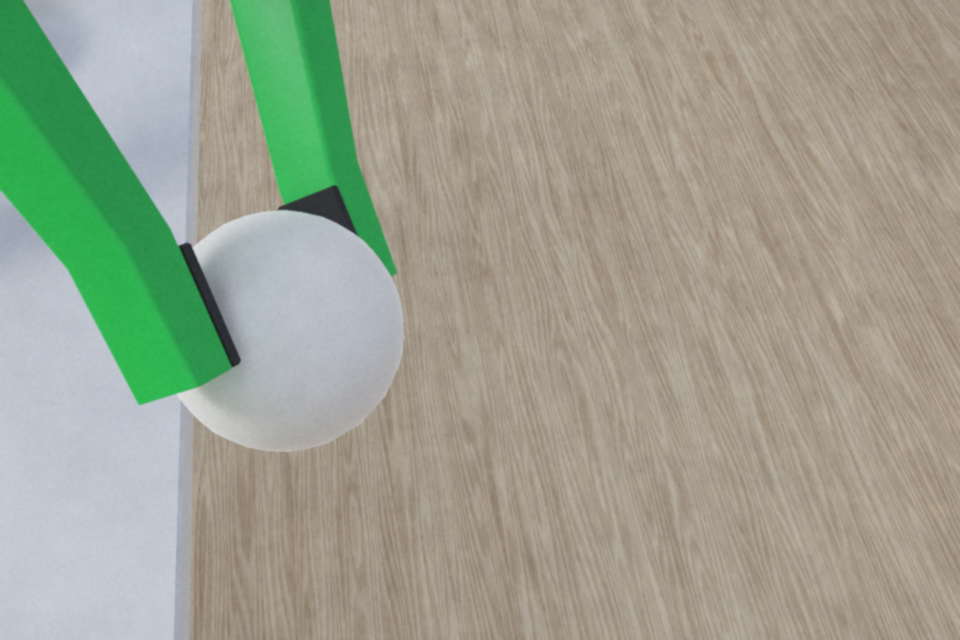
The ball located at [297, 331] appears at a camera distance of 0.179 m.
Between the spot at [34, 199] and the spot at [327, 452], the one more in the foreground is the spot at [34, 199].
Relative to the camera, the spot at [249, 413] sits at a depth of 0.183 m.
Relative to the camera, the spot at [215, 411] sits at a depth of 0.186 m.
From the viewpoint of this photo, the spot at [635, 256] is 1.938 m away.
The spot at [118, 385] sits 0.580 m from the camera.
Measured from the camera, the spot at [453, 126] is 2.152 m away.
